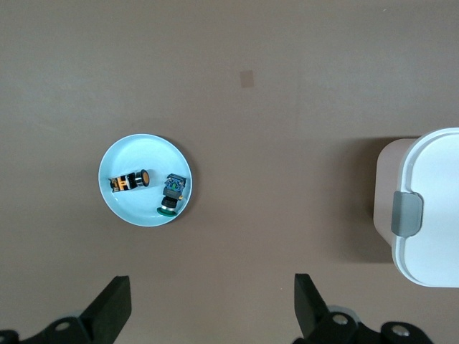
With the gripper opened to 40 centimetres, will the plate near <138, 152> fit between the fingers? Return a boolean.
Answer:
True
